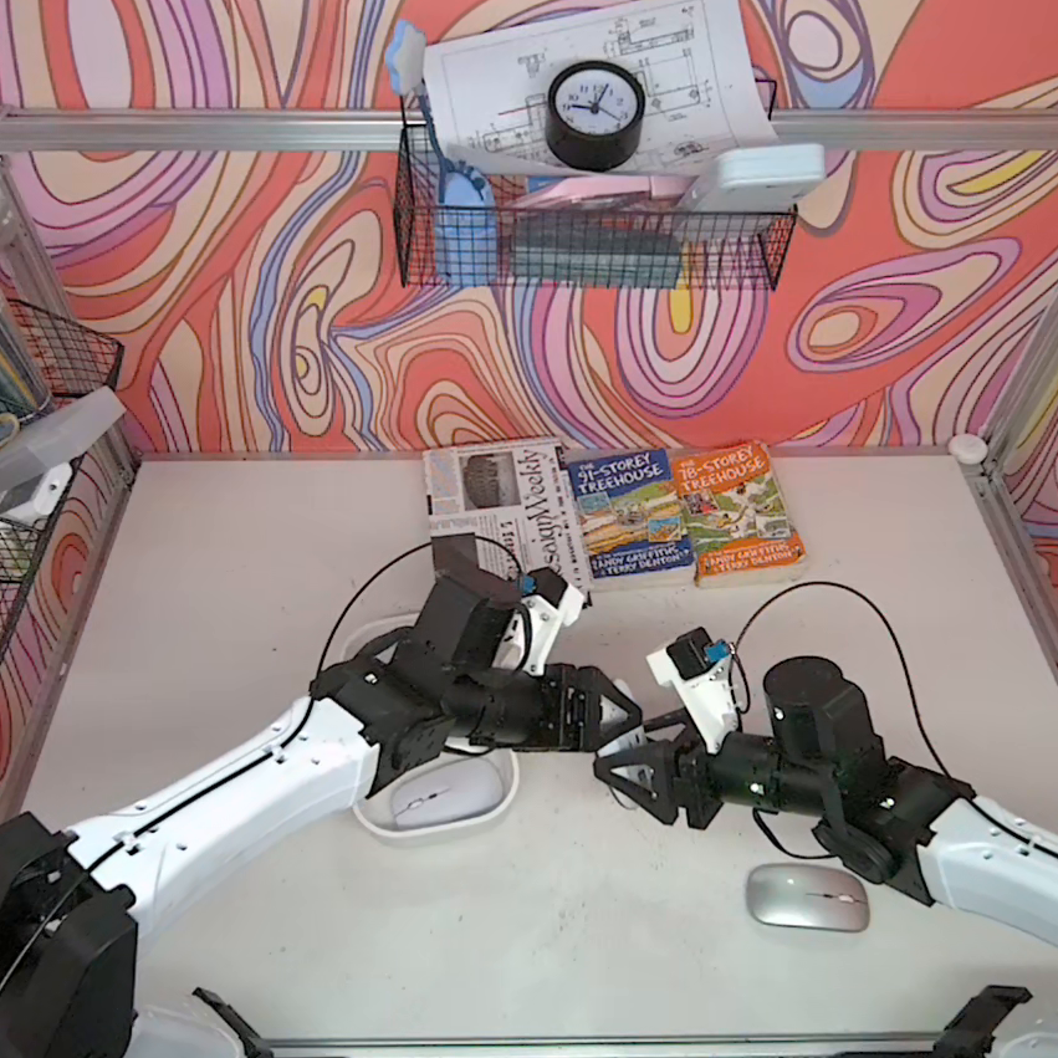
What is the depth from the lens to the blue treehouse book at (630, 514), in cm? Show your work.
Opposite edges: (580, 525), (679, 504)
Actual span ≈ 12.5 cm
Apparent span = √((679 - 580)² + (525 - 504)²) = 101 px
Focal length ≈ 910 px
Distance from the camera = focal length · actual span / apparent span = 910 · 12.5 / 101 = 112.6 cm
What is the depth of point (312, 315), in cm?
109.9
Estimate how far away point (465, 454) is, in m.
1.181
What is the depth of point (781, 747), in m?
0.673
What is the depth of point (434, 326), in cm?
111.7
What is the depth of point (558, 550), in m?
1.075
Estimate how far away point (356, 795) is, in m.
0.568
